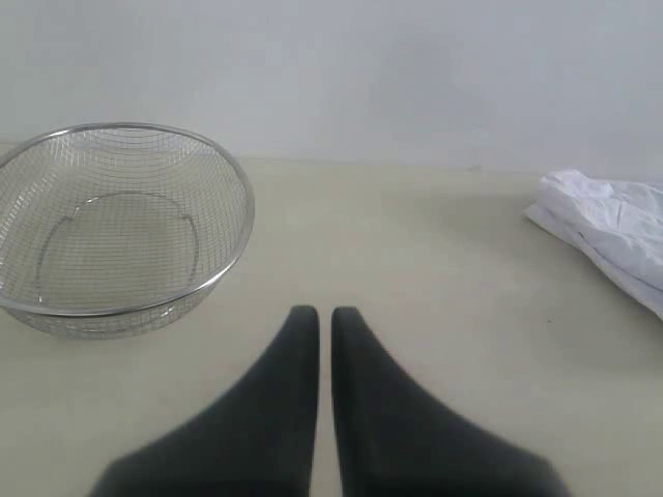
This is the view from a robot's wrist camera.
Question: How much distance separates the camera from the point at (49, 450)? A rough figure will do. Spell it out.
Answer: twenty-nine centimetres

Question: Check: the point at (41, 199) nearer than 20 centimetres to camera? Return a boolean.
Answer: false

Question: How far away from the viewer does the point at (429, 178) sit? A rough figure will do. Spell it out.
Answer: sixty-eight centimetres

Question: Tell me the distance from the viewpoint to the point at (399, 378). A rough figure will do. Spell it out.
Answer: eight centimetres

